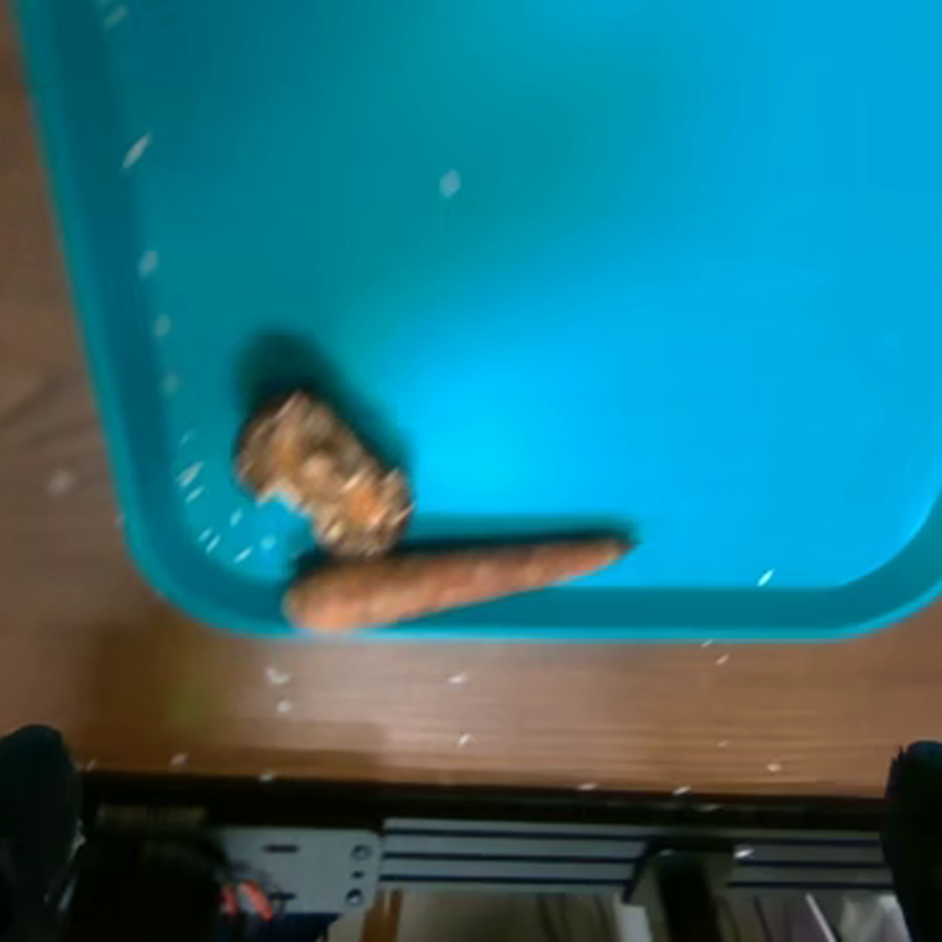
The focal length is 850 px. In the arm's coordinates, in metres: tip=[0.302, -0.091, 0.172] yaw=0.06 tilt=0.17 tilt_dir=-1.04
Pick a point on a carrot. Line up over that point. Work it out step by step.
Carrot: pixel (459, 576)
Going straight down, the gripper lands at: (436, 234)
Offset right in the picture ~ 0.005 m
Offset up in the picture ~ -0.115 m
Picture right, in the arm's axes = (cos(yaw), sin(yaw)) = (cos(0.06), sin(0.06)) = (0.998, 0.060)
Picture up, in the arm's axes = (-sin(yaw), cos(yaw)) = (-0.060, 0.998)
Move = offset right * picture right + offset up * picture up = 0.005 * (0.998, 0.060) + (-0.115) * (-0.060, 0.998) = (0.012, -0.114) m
Goal = tip + move = (0.302, -0.091) + (0.012, -0.114) = (0.314, -0.205) m
Length of the move = sqrt(0.012**2 + (-0.114)**2) = 0.115 m
Lined up already (within 0.02 m)? 0.115 >= 0.02, so no
